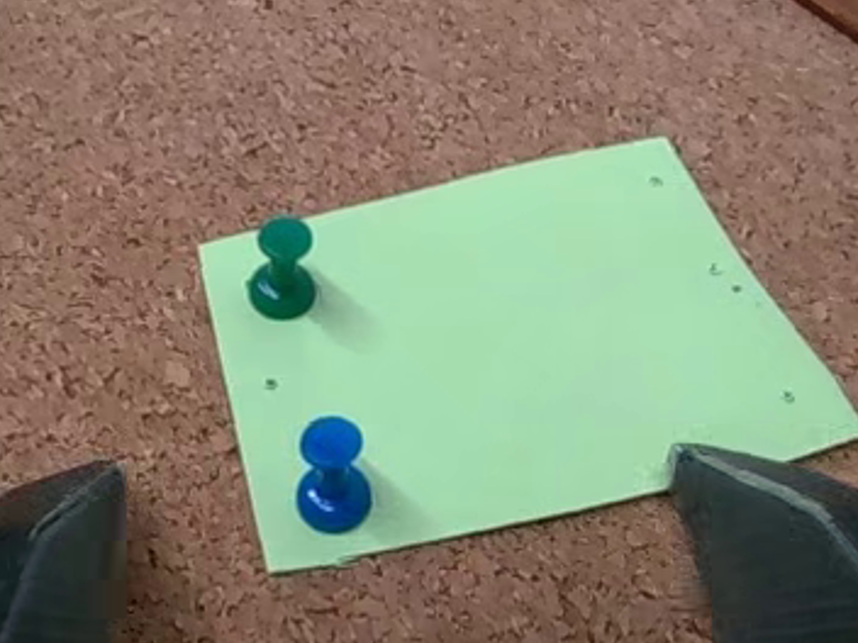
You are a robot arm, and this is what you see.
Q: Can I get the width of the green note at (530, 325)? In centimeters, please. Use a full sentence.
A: The breadth of the green note at (530, 325) is about 7 centimetres.
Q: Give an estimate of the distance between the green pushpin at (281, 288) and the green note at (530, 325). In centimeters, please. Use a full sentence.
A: The segment joining the green pushpin at (281, 288) and the green note at (530, 325) has a length of 3 centimetres.
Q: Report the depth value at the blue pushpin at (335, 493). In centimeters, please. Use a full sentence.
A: In camera coordinates, the blue pushpin at (335, 493) has a depth of 11 centimetres.
